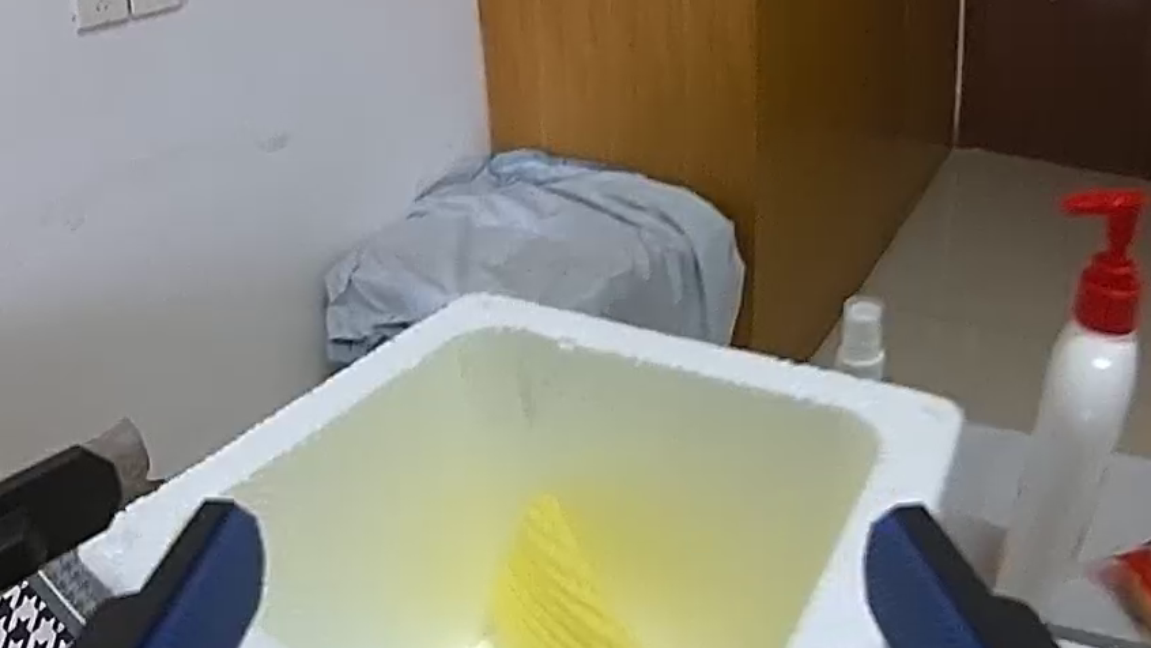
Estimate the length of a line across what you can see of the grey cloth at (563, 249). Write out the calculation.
Real span ~ 68.3 cm
Endpoints: (339, 261), (734, 240)
Span in the image = sqrt((734 - 339)**2 + (261 - 240)**2) = 396 px
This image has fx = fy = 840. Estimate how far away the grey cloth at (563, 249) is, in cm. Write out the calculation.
Distance from the camera = focal length * real span / span in the image = 840 * 68.3 / 396 = 144.9 cm
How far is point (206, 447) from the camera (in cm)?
126.7
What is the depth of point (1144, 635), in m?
0.294
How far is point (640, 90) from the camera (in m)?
1.496
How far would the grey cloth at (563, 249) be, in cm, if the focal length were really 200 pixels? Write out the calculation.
Distance from the camera = focal length * real span / span in the image = 200 * 68.3 / 396 = 34.5 cm
